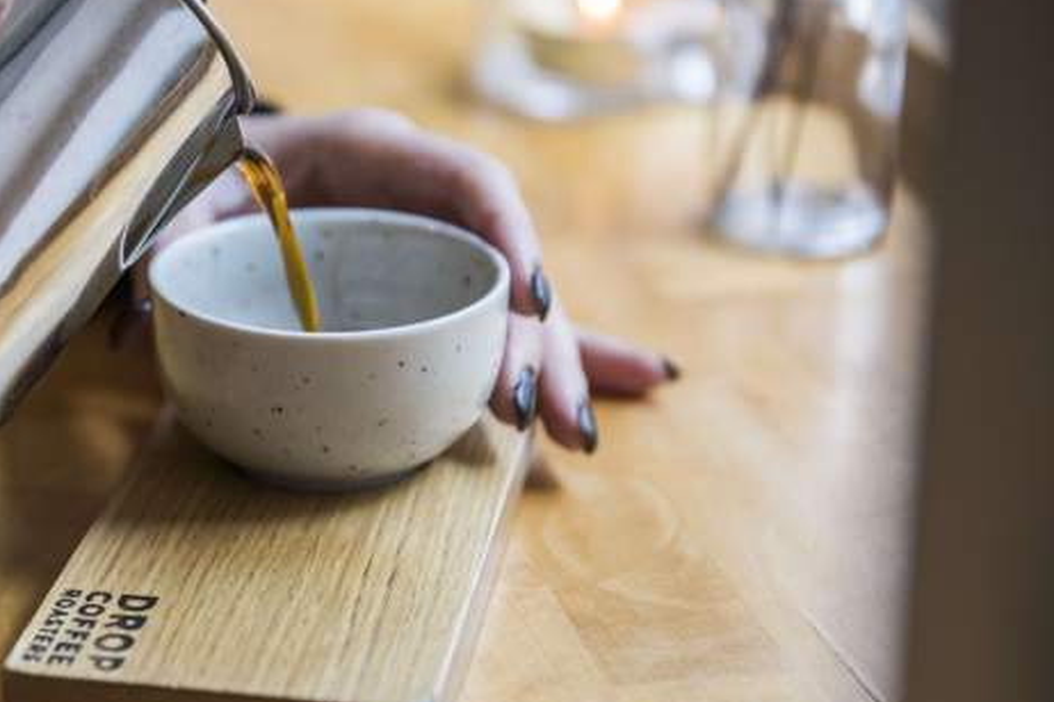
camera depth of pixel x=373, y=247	0.906 meters
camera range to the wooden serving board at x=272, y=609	0.801 meters
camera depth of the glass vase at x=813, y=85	1.046 meters
